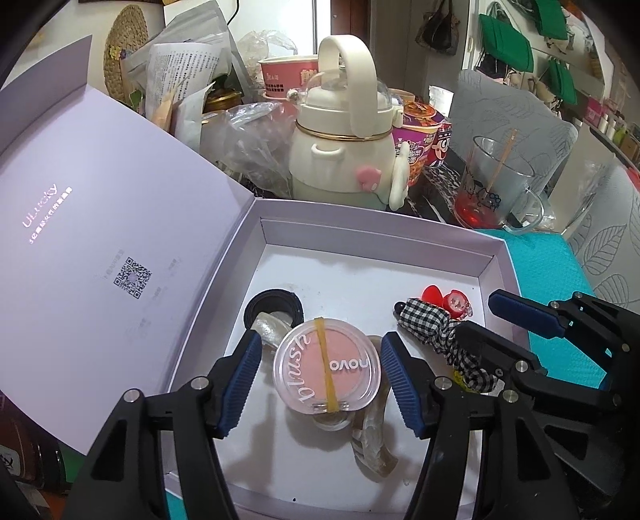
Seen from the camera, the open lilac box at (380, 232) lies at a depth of 194 millimeters.
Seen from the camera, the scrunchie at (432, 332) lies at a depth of 155 millimeters.
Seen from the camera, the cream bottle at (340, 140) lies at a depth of 158 millimeters.
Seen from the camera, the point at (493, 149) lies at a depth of 221 millimeters.
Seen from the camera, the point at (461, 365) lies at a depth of 132 millimeters.
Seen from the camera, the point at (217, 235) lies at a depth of 157 millimeters.
